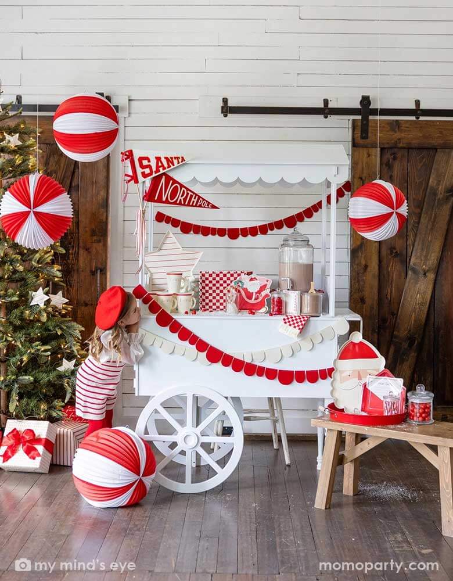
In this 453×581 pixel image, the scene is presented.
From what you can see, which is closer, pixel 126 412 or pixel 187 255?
pixel 187 255

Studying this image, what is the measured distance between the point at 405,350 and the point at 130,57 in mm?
2843

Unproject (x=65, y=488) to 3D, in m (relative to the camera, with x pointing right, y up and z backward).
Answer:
(-0.87, -1.07, -3.48)

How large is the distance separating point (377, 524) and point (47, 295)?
254cm

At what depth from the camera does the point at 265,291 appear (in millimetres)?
3615

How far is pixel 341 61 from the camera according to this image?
4.55 meters

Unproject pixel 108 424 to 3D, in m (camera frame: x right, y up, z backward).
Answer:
(-0.68, -0.77, -3.72)

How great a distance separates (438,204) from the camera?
454 cm

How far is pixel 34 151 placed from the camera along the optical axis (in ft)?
14.1

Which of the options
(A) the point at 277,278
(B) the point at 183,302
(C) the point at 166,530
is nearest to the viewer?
(C) the point at 166,530

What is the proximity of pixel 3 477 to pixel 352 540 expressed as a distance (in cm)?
200

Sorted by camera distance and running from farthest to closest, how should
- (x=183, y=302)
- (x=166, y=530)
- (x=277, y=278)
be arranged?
(x=277, y=278), (x=183, y=302), (x=166, y=530)

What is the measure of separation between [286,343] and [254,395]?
0.34 meters

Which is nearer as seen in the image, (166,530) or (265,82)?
(166,530)

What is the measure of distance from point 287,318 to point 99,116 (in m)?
1.43

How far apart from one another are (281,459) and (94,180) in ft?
7.60

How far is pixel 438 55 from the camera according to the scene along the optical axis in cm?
455

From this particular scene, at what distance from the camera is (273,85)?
15.0 feet

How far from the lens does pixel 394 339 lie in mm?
4574

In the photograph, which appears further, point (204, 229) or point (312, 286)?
point (204, 229)

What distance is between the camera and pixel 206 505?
3230mm

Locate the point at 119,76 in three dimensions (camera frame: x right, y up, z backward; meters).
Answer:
(-0.76, 1.52, -4.57)

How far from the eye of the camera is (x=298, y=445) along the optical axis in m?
4.39
